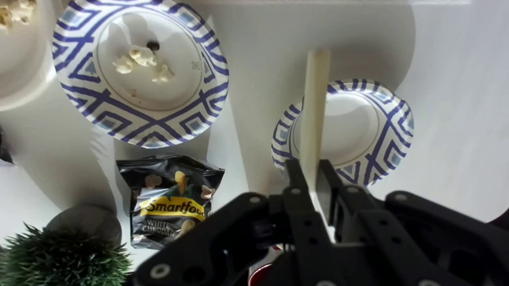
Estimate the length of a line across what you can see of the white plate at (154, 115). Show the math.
Physical span ≈ 15.0 cm
Edges: (57, 73), (228, 73)
Apparent span = 228 - 57 = 171 px
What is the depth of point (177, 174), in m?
0.342
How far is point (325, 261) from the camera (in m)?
0.078
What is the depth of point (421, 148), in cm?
36.0
